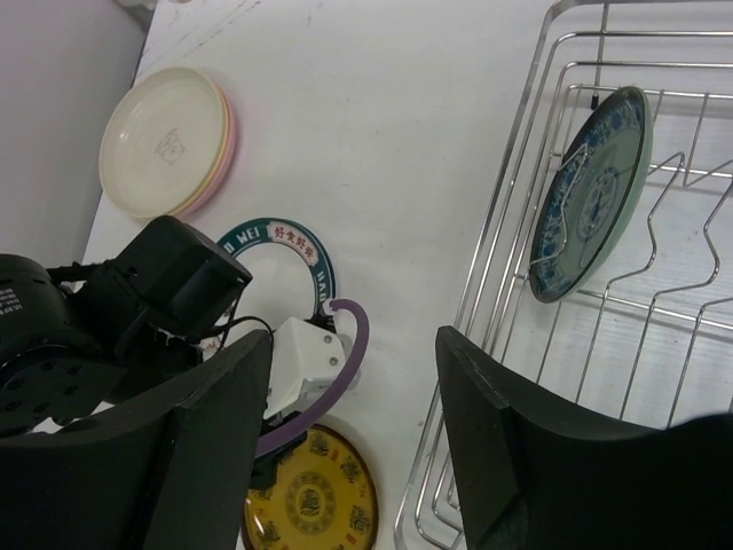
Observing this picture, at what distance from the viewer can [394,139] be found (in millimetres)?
467

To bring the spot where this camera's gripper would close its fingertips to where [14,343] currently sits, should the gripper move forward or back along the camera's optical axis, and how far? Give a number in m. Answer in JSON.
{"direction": "forward", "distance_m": 0.045}

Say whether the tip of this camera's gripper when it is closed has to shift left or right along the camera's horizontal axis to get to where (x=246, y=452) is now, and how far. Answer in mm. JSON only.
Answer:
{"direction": "left", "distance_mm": 27}

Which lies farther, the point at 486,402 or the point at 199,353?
the point at 199,353

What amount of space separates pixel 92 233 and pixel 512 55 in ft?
1.93

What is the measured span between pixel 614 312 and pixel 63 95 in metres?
0.78

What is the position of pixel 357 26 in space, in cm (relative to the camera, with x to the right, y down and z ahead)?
(-1.2, -28.7, 51.3)

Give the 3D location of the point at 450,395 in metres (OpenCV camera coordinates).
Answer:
(0.023, 0.032, 0.125)

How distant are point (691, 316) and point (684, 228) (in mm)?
69

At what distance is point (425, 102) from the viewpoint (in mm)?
460

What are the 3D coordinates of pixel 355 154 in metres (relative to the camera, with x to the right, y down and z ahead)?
(-0.014, -0.132, 0.482)

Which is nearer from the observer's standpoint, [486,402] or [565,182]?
[486,402]

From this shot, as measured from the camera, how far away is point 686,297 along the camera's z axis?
339 mm

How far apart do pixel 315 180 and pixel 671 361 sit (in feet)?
1.21

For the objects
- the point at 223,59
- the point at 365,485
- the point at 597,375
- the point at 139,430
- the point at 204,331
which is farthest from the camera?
the point at 223,59

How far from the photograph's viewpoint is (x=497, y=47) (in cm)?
43.9

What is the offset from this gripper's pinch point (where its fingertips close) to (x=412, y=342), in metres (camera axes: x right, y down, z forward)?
(0.046, 0.040, 0.270)

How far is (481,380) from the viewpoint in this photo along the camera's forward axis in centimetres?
9.5

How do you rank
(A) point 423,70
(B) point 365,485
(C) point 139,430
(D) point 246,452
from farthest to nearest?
1. (A) point 423,70
2. (B) point 365,485
3. (D) point 246,452
4. (C) point 139,430

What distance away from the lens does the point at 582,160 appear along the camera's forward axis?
1.112ft

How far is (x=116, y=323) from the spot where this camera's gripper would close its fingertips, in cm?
16.7

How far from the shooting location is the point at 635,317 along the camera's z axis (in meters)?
0.35

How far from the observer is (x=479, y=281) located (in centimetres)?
40.5

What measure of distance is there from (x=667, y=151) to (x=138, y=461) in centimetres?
42.5

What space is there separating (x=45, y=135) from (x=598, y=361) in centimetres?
76.7

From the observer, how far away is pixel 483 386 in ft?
0.30

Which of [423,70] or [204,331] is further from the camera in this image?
[423,70]
